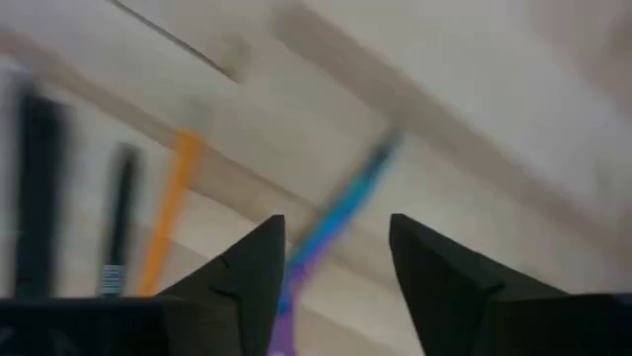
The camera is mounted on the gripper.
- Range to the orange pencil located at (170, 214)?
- Close to 159 millimetres.
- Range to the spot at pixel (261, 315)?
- Close to 74 millimetres.
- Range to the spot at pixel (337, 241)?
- Close to 170 millimetres.
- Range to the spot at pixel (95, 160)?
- Close to 148 millimetres.
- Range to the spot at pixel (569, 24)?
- Close to 139 millimetres.
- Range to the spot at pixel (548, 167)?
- Close to 162 millimetres.
